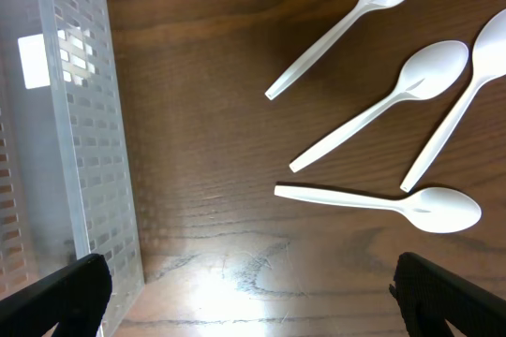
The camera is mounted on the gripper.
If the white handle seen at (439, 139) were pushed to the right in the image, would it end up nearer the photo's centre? no
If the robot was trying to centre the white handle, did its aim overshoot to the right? no
